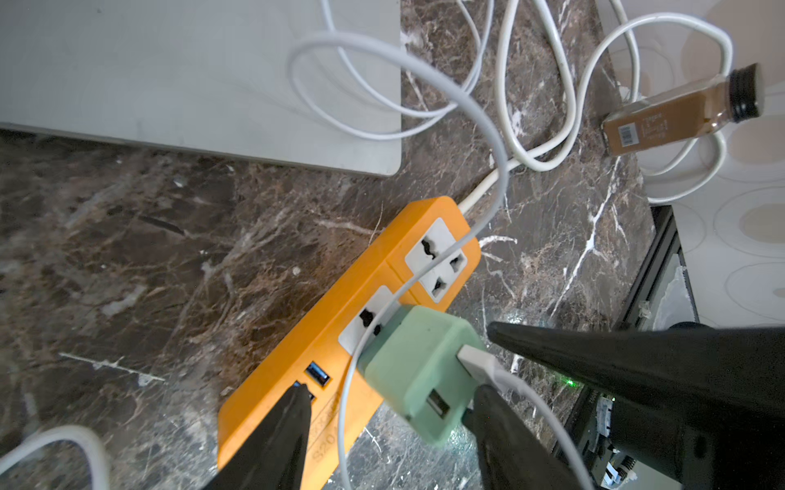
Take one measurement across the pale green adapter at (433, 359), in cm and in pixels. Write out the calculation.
True size ≈ 4.0 cm
Endpoints: (393, 409), (465, 320)
Size in pixels = √((465 - 393)² + (409 - 320)²) = 114 px
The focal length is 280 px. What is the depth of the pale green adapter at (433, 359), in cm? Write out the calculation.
Distance from the camera = focal length · true size / size in pixels = 280 · 4.0 / 114 = 9.8 cm
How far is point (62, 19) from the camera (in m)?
0.095
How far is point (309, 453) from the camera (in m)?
0.119
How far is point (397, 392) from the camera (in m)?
0.098
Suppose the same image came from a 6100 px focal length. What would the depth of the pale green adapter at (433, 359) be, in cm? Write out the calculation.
Distance from the camera = focal length · true size / size in pixels = 6100 · 4.0 / 114 = 214.0 cm
